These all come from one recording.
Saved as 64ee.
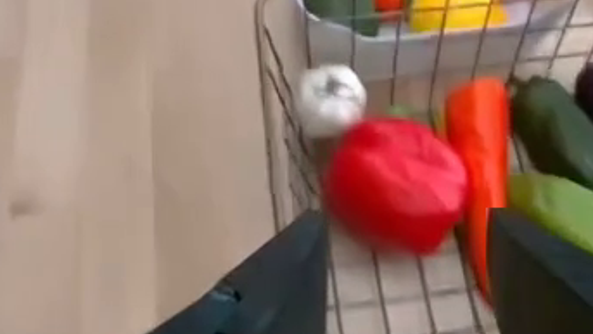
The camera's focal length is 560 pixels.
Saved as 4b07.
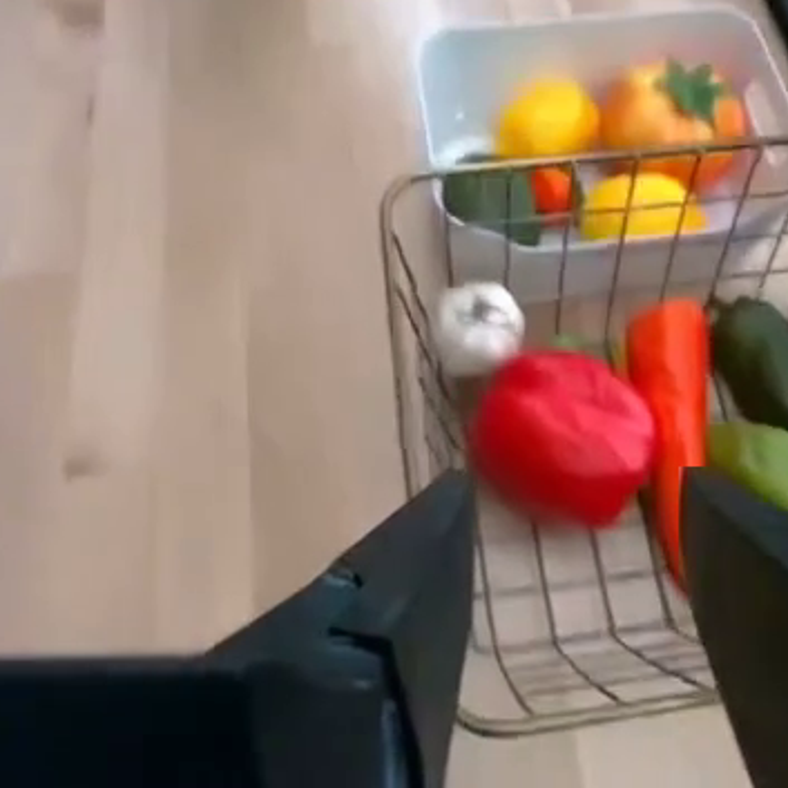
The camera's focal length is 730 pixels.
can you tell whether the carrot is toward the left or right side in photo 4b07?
right
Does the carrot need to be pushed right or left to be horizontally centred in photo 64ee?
left
